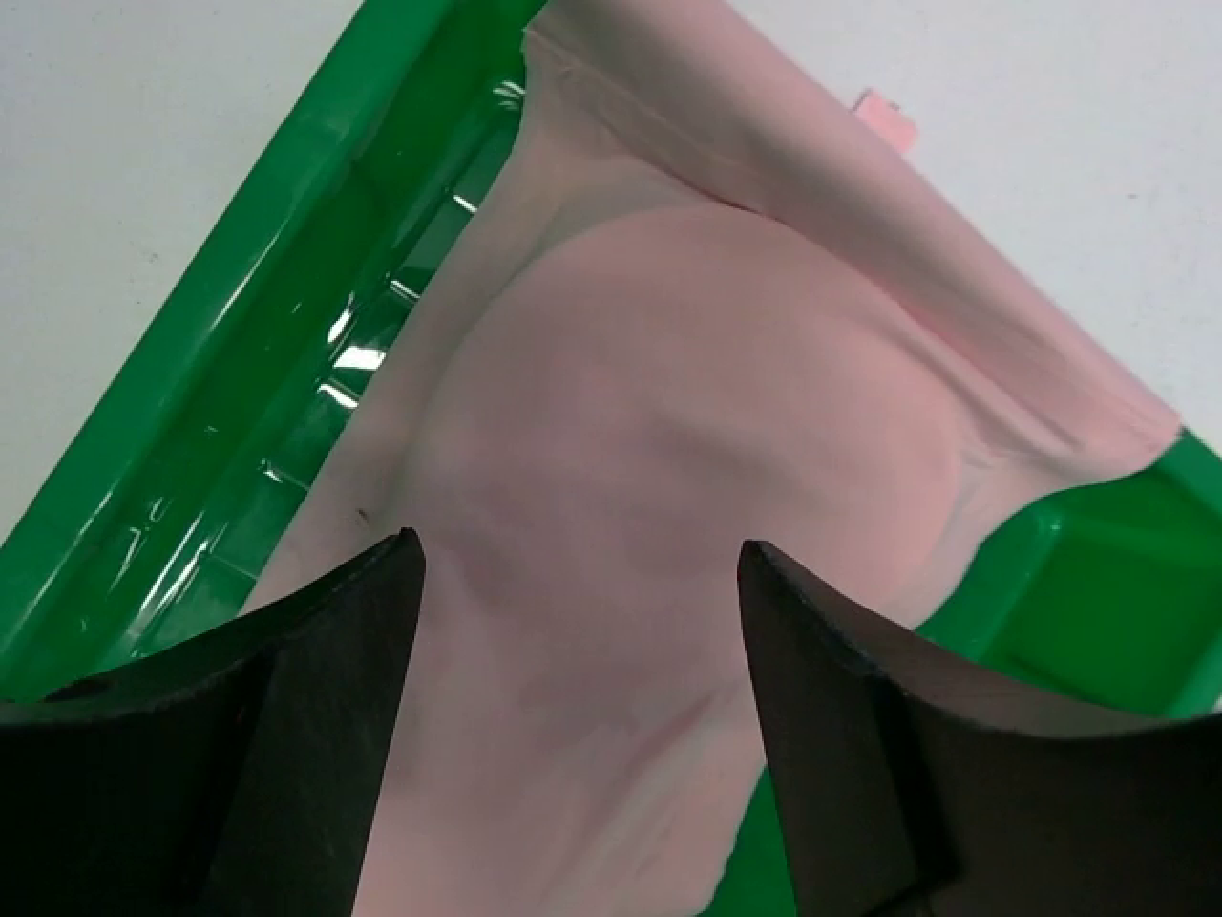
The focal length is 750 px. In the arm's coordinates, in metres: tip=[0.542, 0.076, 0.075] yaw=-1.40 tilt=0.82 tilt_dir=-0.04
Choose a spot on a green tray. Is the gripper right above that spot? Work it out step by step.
Green tray: pixel (142, 545)
Spot straight below the gripper: (549, 518)
Error right in the picture ~ -0.093 m
Error up in the picture ~ -0.003 m
Picture right, in the arm's axes = (cos(yaw), sin(yaw)) = (cos(-1.40), sin(-1.40)) = (0.170, -0.985)
Picture up, in the arm's axes = (-sin(yaw), cos(yaw)) = (0.985, 0.170)
Move = error right * picture right + error up * picture up = -0.093 * (0.170, -0.985) + (-0.003) * (0.985, 0.170) = (-0.019, 0.091) m
Goal = tip + move = (0.542, 0.076) + (-0.019, 0.091) = (0.523, 0.167) m
Length of the move = sqrt((-0.019)**2 + 0.091**2) = 0.093 m
Lined up (within 0.02 m)? 0.093 >= 0.02, so no
